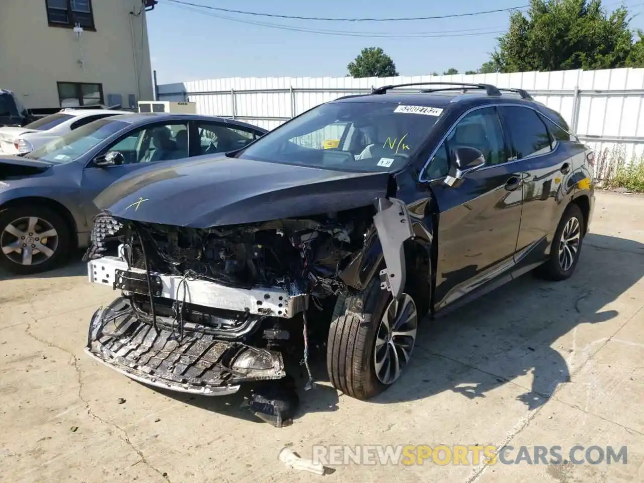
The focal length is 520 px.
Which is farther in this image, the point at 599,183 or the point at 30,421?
the point at 599,183

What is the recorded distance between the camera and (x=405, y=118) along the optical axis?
12.3 ft

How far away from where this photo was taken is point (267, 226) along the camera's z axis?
9.02 feet

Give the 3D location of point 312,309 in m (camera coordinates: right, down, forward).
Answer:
(-0.06, 0.40, 3.06)

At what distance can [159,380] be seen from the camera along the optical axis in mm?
2922

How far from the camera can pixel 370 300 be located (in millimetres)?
2932

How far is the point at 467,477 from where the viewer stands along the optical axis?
8.46 feet

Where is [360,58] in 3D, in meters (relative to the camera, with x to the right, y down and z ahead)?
(5.97, -28.00, 79.12)

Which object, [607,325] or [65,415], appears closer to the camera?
[65,415]

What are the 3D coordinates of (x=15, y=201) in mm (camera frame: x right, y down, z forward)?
(-3087, -403, 5211)

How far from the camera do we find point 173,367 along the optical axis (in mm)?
2979

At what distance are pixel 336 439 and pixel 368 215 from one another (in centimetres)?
124

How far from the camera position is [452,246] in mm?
3490

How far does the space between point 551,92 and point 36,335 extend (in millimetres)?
11043

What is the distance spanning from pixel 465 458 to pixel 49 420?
235 centimetres

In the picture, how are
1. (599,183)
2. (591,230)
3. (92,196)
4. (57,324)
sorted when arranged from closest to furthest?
(57,324) < (92,196) < (591,230) < (599,183)

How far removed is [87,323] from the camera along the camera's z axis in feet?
14.1

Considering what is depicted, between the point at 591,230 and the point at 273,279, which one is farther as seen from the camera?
the point at 591,230

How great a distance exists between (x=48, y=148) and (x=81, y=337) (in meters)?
3.28

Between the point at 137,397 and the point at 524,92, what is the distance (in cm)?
430

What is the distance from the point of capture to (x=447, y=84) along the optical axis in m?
4.71

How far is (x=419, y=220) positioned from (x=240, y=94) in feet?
49.6

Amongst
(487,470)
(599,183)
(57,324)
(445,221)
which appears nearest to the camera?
(487,470)
